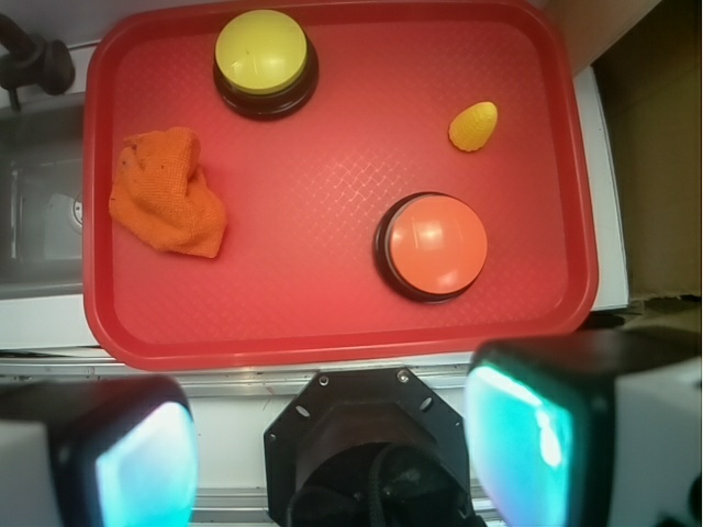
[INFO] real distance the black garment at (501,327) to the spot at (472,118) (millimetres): Not in view.
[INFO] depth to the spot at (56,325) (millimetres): 302
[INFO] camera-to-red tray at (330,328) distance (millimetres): 298
